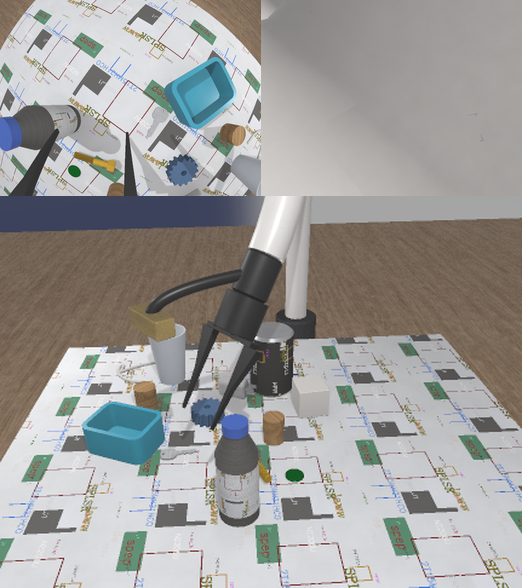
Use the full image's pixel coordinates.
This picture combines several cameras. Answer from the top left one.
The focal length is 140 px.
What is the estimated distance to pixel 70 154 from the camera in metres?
0.212

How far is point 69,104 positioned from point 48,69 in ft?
0.260

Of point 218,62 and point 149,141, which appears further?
point 149,141

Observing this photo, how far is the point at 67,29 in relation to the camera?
222mm

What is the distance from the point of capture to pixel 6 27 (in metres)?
1.059

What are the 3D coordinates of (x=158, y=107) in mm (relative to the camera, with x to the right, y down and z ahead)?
(44, 15, 209)

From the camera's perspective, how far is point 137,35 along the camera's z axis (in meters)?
0.218

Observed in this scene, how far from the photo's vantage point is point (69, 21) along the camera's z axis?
22.2cm

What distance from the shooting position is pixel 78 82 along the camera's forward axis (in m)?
0.217

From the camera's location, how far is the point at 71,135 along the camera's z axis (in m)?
0.214

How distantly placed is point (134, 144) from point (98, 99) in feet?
0.308

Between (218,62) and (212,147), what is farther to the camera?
(212,147)

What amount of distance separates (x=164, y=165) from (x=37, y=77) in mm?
284

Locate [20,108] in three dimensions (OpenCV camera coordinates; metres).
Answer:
(-0.231, 0.022, 0.218)

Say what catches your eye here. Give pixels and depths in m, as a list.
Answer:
- bottle [37,126]: 0.109 m
- bolt [96,161]: 0.197 m
- coin [74,171]: 0.209 m
- tray [201,93]: 0.209 m
- gear [180,167]: 0.186 m
- cup [248,172]: 0.147 m

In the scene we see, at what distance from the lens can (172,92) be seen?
170 mm

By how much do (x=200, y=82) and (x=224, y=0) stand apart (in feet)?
5.497

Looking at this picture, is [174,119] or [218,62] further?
[174,119]
